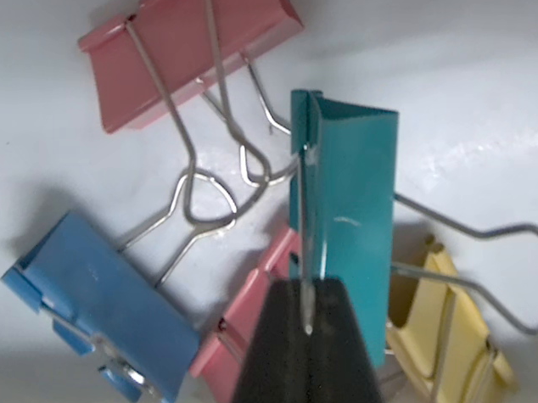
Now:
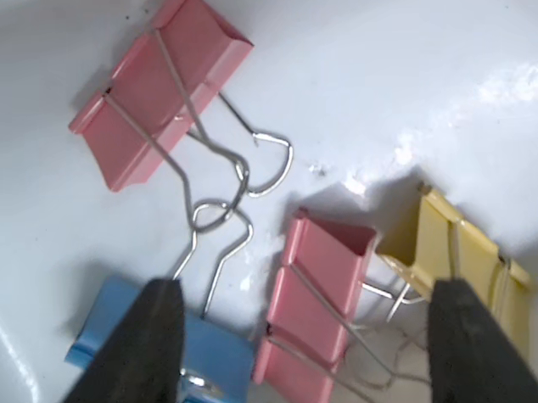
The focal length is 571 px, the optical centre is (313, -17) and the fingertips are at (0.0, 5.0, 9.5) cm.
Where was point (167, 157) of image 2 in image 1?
[173, 112]
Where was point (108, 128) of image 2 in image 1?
[119, 58]
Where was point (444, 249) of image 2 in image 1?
[436, 316]
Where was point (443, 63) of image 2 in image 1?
[498, 120]
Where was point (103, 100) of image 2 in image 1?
[124, 27]
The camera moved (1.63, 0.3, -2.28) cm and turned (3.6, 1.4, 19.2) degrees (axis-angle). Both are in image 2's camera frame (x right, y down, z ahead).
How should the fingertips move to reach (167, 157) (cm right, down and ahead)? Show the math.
In image 1: (173, 112)
Lens distortion: small
Without the rotation = (173, 112) rotated by (-3.6, -1.4, -19.2) degrees = (213, 193)
Parallax in x = 213 - 167 = 46 px
Pixels from centre = 213 - 313 = -100 px
Depth = (focal length * move right - pixels from centre * move ahead) / parallax = (571 * 1.63 - (-100) * (-2.28)) / 46 = (930.73 - 228) / 46 = 702.73 / 46 = 15.3 cm
Right of the camera ≈ -3.9 cm
Down from the camera ≈ 4.4 cm
Offset = (right, down, depth) - fingertips = (-3.9, 4.4, 15.3) - (0.0, 5.0, 9.5) = (-3.9, -0.6, 5.8) cm
Would closing now pinch that exact spot? no
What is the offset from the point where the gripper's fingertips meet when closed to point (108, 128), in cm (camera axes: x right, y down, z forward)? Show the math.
In image 1: (119, 58)
Lens distortion: small
Without the rotation = (119, 58) rotated by (-3.6, -1.4, -19.2) degrees = (143, 159)
Parallax in x = 143 - 108 = 35 px
Pixels from centre = 143 - 313 = -170 px
Depth = (focal length * move right - pixels from centre * move ahead) / parallax = (571 * 1.63 - (-170) * (-2.28)) / 35 = (930.73 - 387.6) / 35 = 543.13 / 35 = 15.5 cm
Right of the camera ≈ -5.6 cm
Down from the camera ≈ 3.7 cm
Offset = (right, down, depth) - fingertips = (-5.6, 3.7, 15.5) - (0.0, 5.0, 9.5) = (-5.6, -1.3, 6.0) cm
Would closing now pinch that exact spot? no
